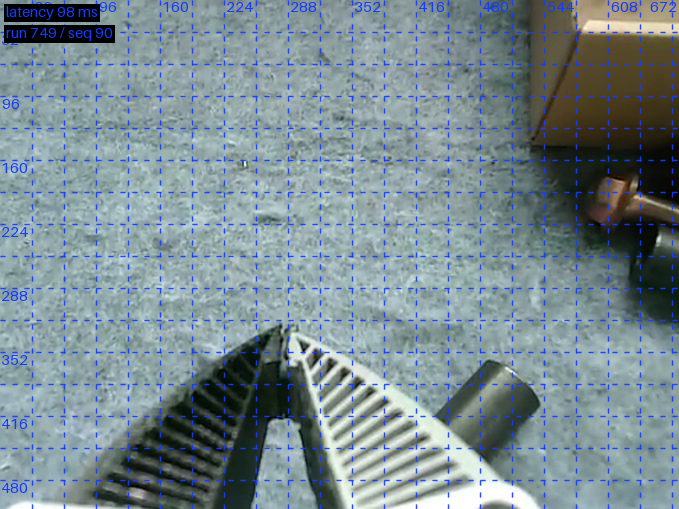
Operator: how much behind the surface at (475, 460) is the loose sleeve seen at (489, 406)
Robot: Depth difference is 2.3in.
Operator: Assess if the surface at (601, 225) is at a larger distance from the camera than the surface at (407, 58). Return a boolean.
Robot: false
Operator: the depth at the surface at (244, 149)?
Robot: About 8.1in from the camera.
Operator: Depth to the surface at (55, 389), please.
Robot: Around 6.9in.
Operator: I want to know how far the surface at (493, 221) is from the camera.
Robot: Around 7.3in.
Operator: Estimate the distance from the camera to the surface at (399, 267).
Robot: The surface at (399, 267) sits about 7.1in away.
